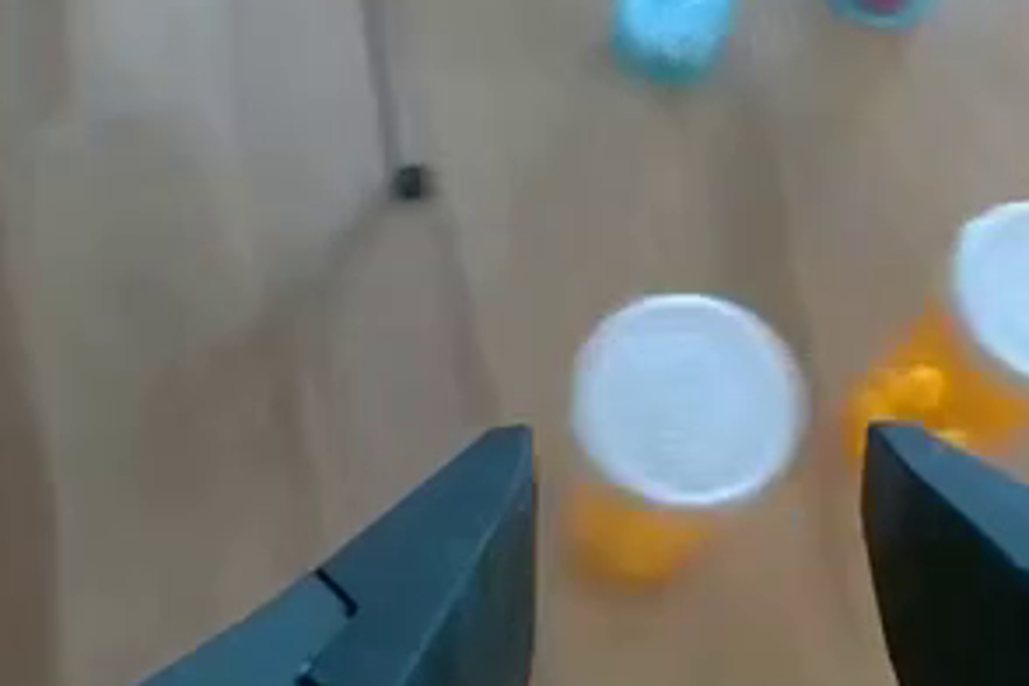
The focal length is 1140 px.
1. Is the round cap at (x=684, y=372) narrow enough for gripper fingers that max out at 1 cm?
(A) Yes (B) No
B
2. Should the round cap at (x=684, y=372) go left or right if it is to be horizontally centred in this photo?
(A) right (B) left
B
